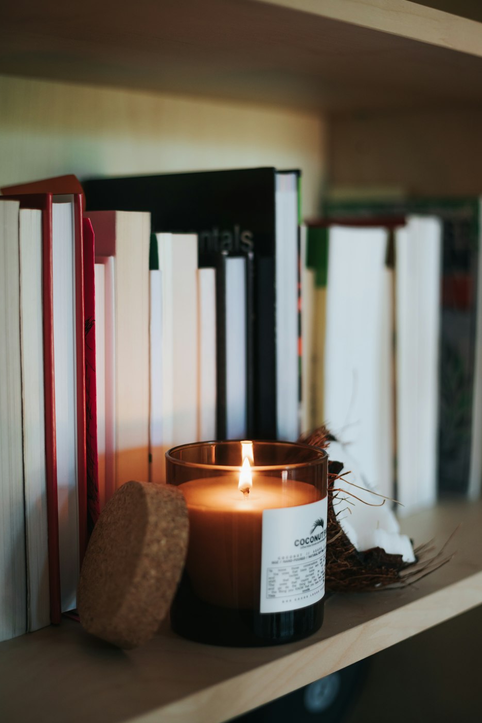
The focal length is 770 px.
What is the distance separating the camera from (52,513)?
507 millimetres

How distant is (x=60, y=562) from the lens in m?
0.52

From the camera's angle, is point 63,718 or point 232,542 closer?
point 63,718

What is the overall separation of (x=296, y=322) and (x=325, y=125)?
46cm

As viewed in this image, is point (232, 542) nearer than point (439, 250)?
Yes

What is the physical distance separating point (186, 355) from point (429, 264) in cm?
36

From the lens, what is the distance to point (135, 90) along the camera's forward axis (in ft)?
2.56

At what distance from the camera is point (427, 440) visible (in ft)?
2.82

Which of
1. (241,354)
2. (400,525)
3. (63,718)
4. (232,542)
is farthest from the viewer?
(400,525)

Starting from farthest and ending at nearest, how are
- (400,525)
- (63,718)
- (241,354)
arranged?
(400,525), (241,354), (63,718)

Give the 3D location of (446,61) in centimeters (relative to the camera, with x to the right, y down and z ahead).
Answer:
(16, -24, 61)

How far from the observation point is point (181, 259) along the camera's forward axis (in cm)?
59

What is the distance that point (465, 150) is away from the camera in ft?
2.93

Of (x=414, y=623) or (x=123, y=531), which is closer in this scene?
(x=123, y=531)

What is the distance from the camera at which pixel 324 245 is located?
0.74 meters

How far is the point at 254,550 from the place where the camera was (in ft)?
1.55

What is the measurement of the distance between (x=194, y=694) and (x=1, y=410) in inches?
8.0

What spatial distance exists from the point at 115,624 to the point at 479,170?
2.20ft

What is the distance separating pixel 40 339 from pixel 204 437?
0.17 m

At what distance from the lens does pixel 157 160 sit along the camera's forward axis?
32.2 inches

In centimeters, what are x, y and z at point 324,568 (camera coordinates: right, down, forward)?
(6, 14, 51)

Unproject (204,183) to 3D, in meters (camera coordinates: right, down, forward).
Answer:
(-0.03, -0.15, 0.66)

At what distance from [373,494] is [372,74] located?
36 cm
